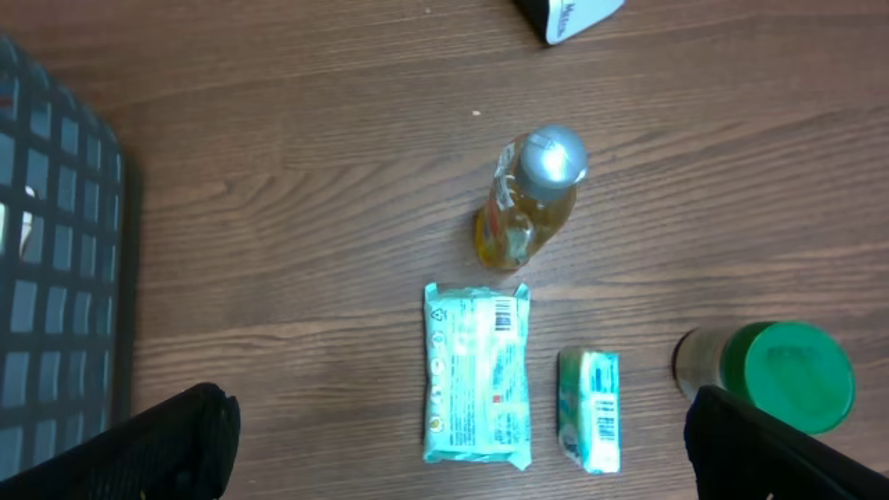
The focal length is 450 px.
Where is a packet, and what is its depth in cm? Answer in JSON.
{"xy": [477, 318], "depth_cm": 32.5}
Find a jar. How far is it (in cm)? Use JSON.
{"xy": [775, 361], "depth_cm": 26.6}
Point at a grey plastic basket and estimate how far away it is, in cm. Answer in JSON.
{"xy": [60, 147], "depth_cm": 26.8}
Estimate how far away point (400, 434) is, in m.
0.334
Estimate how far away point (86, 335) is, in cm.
27.8
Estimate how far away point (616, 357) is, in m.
0.297
